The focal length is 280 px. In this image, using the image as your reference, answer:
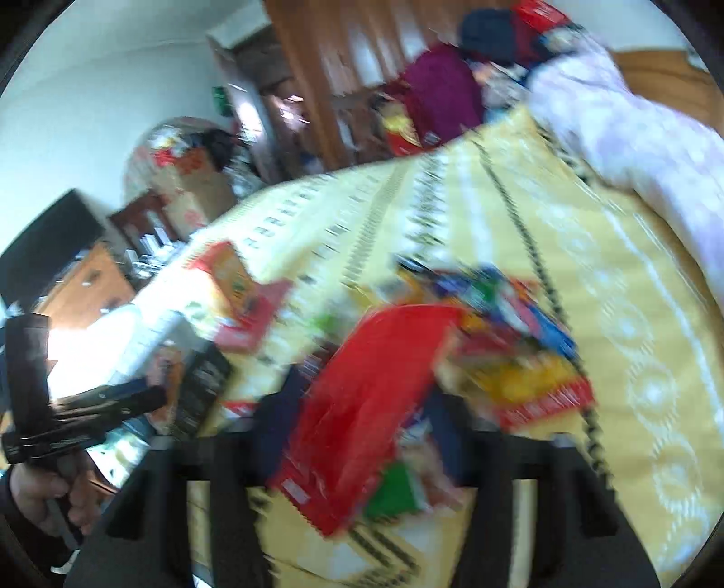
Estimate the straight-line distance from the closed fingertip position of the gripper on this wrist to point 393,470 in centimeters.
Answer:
12.6

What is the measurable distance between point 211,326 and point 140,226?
1.627 m

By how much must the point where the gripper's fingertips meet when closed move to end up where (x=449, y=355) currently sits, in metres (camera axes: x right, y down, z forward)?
(0.085, 0.016, 0.130)

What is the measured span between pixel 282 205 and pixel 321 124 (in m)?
1.257

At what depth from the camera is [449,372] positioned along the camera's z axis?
25.2 cm

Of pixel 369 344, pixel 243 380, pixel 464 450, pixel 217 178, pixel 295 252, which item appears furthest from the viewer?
pixel 217 178

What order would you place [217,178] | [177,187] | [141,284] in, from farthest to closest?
[217,178] → [177,187] → [141,284]

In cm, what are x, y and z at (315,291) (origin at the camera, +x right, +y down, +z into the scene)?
(-8.2, -1.7, 49.3)

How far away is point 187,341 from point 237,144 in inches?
90.47

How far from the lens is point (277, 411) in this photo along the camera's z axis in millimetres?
89

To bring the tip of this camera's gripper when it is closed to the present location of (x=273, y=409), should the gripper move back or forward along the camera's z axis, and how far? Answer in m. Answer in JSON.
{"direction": "back", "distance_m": 0.040}

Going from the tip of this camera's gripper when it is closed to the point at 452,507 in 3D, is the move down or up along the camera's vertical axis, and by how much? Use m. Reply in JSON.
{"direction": "down", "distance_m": 0.132}

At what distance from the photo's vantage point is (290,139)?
7.529 feet

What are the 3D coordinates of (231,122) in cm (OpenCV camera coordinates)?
(-133.2, -183.1, 218.2)

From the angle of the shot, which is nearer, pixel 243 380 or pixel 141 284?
pixel 243 380

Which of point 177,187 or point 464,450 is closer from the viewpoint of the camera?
point 464,450

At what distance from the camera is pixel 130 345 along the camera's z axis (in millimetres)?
281

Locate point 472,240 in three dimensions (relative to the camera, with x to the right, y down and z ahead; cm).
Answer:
(20.1, -11.0, 46.5)

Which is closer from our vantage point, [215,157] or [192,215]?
[192,215]

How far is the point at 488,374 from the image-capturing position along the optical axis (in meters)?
0.238

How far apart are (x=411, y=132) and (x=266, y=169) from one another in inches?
53.04

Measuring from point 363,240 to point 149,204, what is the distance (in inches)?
72.58

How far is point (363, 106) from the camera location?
1584mm

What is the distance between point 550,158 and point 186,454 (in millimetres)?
969

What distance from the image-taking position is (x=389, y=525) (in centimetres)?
17.3

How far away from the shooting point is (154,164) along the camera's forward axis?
56.85 inches

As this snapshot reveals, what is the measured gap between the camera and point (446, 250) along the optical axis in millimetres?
470
